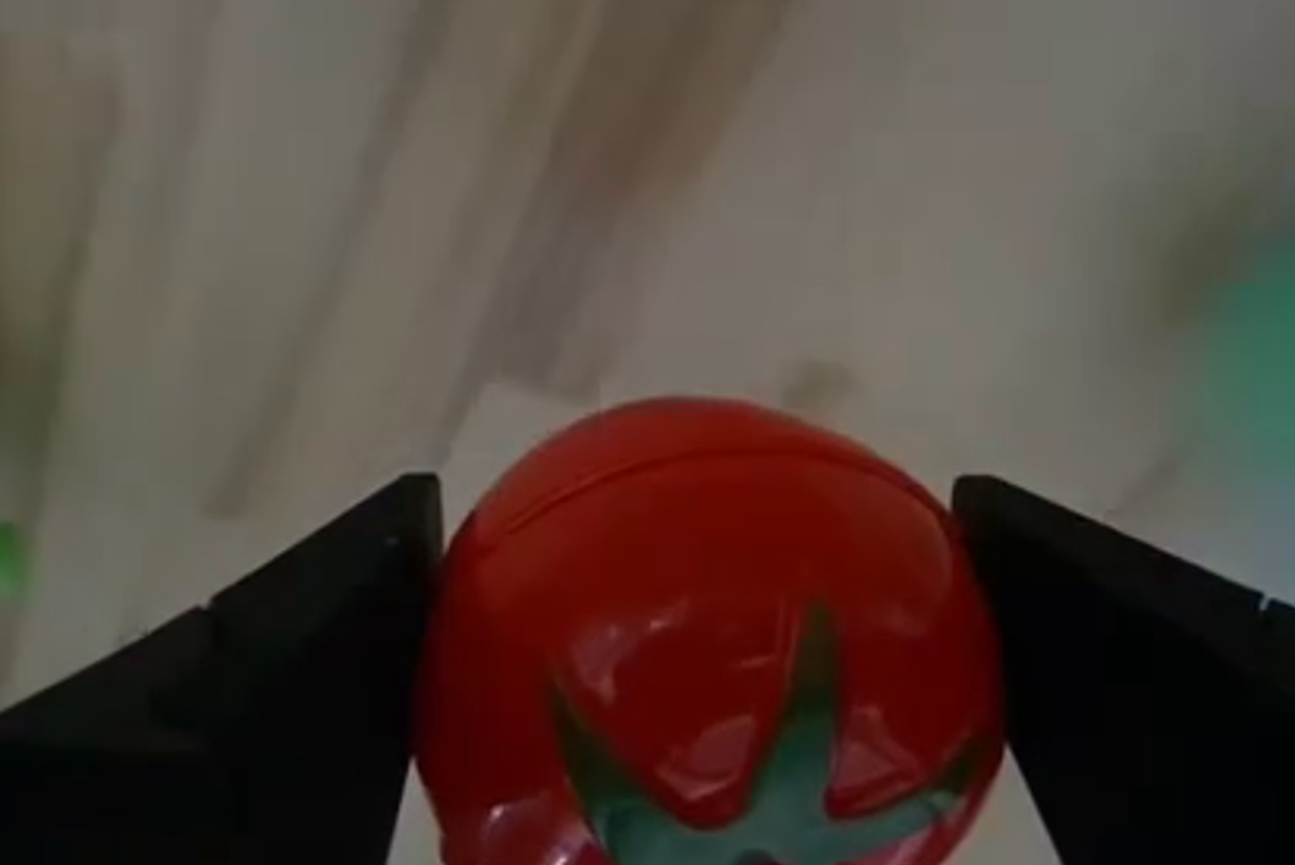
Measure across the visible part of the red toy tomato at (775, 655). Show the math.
Real span ~ 4.9 cm
Edge pixels: (425, 655), (994, 655)
Apparent span = 994 - 425 = 569 px
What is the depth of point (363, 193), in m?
0.166
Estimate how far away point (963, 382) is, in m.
0.193
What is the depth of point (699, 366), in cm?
18.8
